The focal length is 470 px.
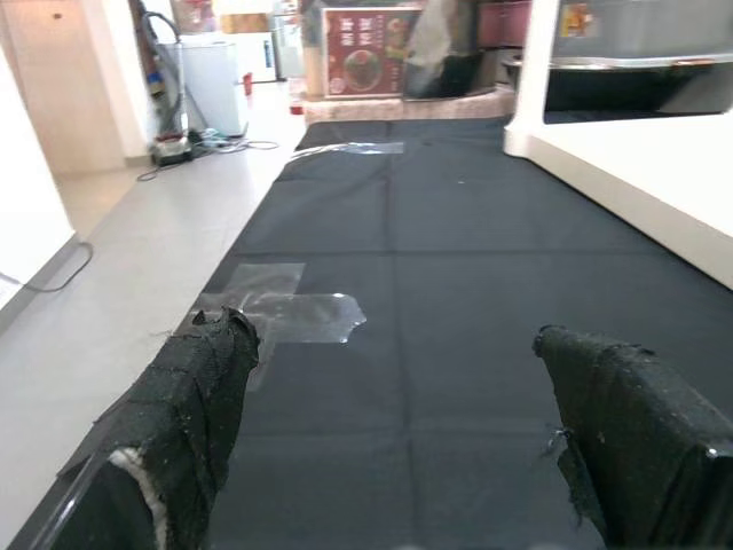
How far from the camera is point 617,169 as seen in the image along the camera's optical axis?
44.2 centimetres

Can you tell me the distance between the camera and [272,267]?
36.2 cm

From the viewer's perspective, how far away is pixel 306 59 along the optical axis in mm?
949

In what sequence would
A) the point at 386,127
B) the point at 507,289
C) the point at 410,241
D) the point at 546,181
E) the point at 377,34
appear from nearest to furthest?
1. the point at 507,289
2. the point at 410,241
3. the point at 546,181
4. the point at 386,127
5. the point at 377,34

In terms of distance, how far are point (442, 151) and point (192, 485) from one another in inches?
23.17

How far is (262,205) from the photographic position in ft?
1.549

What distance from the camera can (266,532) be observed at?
0.586ft

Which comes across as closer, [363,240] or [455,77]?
[363,240]

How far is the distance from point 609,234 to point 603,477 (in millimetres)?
364

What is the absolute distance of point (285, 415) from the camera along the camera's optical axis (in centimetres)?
23.1

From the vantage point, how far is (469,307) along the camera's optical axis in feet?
1.011

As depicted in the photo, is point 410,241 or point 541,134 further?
point 541,134

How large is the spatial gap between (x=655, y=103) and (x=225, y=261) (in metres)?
0.744

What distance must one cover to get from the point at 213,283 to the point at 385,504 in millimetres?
217

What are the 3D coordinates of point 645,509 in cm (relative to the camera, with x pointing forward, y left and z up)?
(6.8, -4.0, -3.4)

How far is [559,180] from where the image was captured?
0.514 m

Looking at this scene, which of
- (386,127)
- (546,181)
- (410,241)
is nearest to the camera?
(410,241)

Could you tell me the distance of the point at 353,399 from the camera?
0.239 meters

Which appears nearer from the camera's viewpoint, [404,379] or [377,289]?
[404,379]

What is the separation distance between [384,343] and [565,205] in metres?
0.274

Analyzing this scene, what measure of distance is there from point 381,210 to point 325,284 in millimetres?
141

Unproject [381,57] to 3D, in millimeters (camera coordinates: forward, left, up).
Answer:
(947, -19, 445)

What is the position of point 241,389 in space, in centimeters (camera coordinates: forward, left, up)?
(9.1, 2.6, -2.2)
